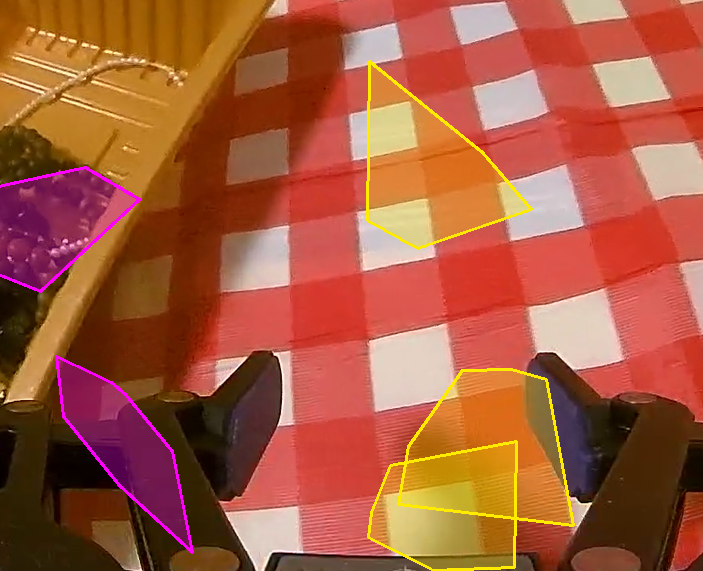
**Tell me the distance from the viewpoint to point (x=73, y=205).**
29.0 centimetres

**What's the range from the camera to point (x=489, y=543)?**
19.4 centimetres

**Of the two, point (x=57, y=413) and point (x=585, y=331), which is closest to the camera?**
point (x=585, y=331)

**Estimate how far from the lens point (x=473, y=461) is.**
20.8 centimetres

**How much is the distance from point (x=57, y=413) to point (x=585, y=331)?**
20.2 centimetres

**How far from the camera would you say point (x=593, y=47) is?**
28.1 centimetres

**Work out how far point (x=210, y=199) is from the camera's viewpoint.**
29.1 centimetres

